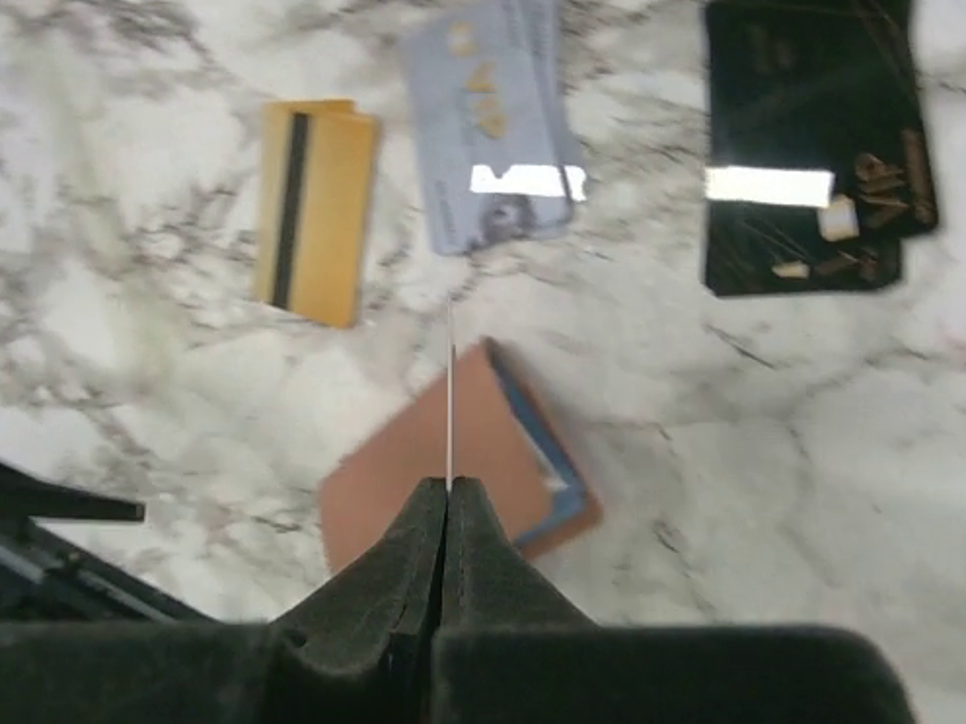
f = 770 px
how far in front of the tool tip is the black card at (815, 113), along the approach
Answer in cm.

12.4 cm

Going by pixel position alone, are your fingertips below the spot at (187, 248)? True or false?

True

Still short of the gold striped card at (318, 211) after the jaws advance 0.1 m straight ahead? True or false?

True

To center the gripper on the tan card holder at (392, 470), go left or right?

Left

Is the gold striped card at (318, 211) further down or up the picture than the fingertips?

Up

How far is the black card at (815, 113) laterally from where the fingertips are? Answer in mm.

104 mm to the right

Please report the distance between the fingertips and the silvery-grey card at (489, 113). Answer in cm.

17.7 cm

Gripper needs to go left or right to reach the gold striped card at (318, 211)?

Left

